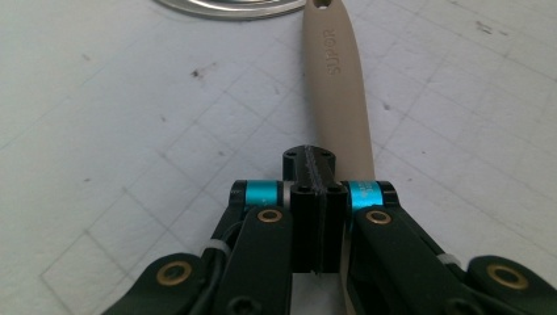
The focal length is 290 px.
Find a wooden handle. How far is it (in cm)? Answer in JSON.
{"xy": [333, 68], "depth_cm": 12.5}
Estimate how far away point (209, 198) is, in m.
0.112
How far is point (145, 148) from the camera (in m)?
0.121
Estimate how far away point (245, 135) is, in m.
0.123
